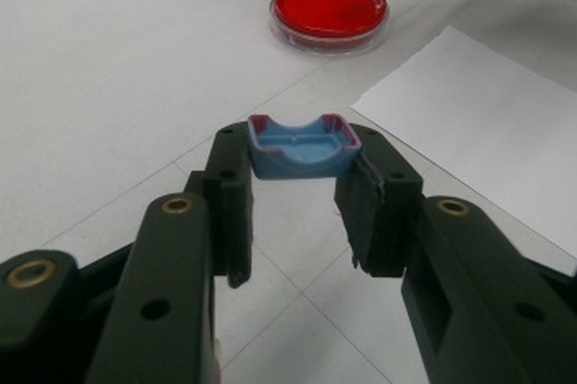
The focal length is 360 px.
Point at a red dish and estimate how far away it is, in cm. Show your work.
Pixel: (329, 10)
Edge pixels: (276, 19), (385, 19)
Size in the image = 385 - 276 = 109 px
Real size ~ 7.1 cm
Distance = focal length * real size / size in the image = 360 * 7.1 / 109 = 23.4 cm
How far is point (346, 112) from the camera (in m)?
0.201
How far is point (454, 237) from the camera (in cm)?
6.6
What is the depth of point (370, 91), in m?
0.210
